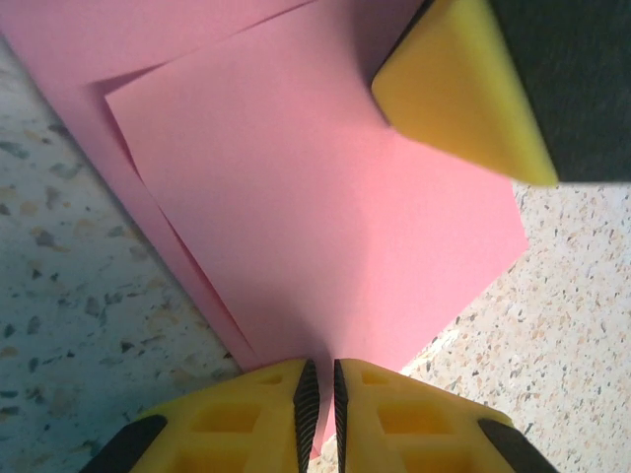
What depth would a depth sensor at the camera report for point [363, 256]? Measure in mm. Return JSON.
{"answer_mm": 94}
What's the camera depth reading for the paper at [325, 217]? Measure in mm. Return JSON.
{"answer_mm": 88}
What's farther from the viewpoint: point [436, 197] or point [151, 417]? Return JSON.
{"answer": "point [436, 197]"}
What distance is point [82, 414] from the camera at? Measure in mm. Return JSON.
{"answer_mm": 70}
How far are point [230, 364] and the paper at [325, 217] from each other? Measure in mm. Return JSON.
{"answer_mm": 38}
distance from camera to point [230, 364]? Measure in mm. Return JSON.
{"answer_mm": 83}
